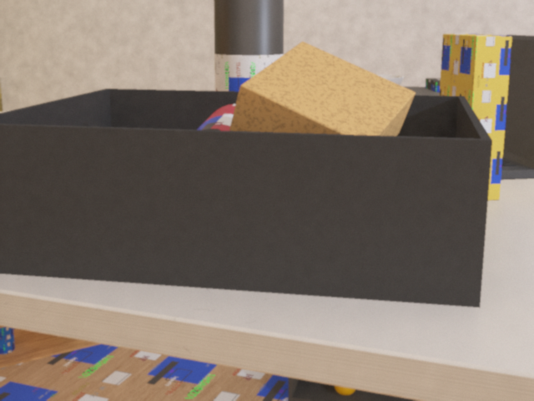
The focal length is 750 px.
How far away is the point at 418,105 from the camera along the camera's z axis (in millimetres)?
799

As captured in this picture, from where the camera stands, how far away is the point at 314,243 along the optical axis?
1.800 ft

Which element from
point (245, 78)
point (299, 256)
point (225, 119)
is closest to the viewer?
point (299, 256)

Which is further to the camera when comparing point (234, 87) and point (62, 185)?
point (234, 87)

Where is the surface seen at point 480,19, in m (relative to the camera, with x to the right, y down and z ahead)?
(1.080, -0.915, 3.817)

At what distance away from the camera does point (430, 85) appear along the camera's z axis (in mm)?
2045

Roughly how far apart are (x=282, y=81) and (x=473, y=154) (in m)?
0.163

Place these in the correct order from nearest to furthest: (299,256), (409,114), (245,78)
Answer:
(299,256) → (409,114) → (245,78)

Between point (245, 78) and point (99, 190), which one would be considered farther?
point (245, 78)

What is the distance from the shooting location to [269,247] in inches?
21.89

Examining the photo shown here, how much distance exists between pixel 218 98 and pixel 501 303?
414 millimetres

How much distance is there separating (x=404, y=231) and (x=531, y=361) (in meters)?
0.126

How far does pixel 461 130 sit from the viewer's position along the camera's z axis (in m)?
0.711

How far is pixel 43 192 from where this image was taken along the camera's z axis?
58.0cm

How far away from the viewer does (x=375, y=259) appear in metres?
0.543

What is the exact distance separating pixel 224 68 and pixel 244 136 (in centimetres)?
41.0

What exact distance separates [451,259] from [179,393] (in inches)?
71.99

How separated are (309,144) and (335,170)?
0.026 m

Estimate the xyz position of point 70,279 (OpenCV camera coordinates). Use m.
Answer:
(-0.154, 0.062, 0.592)

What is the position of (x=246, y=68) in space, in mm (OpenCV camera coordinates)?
(-25, -160, 920)

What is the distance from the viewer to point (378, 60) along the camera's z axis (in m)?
3.966

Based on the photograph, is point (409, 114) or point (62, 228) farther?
point (409, 114)

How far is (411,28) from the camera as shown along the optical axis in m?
3.895
